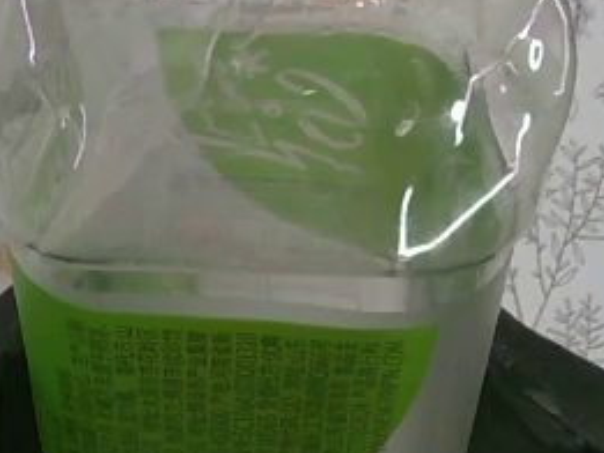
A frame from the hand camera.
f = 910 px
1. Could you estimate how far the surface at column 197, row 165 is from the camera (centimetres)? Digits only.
8
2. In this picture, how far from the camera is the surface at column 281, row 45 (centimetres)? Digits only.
8
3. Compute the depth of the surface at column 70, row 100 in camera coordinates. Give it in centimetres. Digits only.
8
